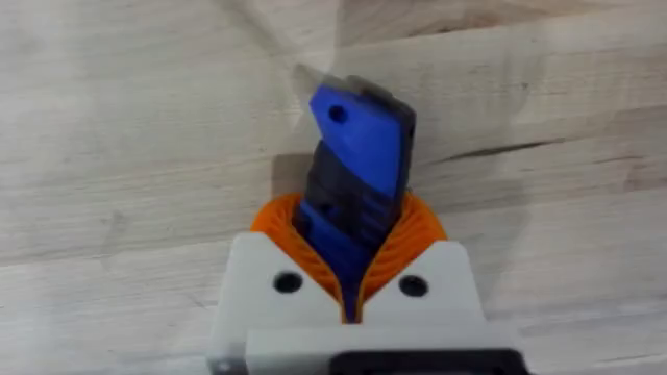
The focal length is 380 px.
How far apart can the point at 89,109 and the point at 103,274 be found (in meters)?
0.103

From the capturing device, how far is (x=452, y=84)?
0.576 ft

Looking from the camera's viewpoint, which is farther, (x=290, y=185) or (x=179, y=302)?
(x=179, y=302)

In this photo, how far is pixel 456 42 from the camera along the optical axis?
166mm

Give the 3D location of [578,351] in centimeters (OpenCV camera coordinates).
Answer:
(17.0, 12.0, 26.9)

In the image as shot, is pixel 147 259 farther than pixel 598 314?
No

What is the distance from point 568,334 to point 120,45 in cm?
31.4

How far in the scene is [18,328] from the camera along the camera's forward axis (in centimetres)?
24.4

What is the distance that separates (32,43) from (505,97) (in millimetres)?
210

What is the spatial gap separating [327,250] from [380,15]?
0.337ft

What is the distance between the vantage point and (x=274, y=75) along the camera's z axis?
0.563 ft

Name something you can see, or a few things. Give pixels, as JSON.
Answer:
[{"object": "blue screwdriver", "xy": [354, 182]}]

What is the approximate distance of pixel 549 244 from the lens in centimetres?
22.2

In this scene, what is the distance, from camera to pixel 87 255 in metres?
0.217

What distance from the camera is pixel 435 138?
0.188 metres

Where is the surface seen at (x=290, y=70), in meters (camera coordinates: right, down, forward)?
(-0.021, -0.050, 0.171)

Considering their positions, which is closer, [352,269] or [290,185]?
[352,269]

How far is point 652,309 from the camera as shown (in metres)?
0.250
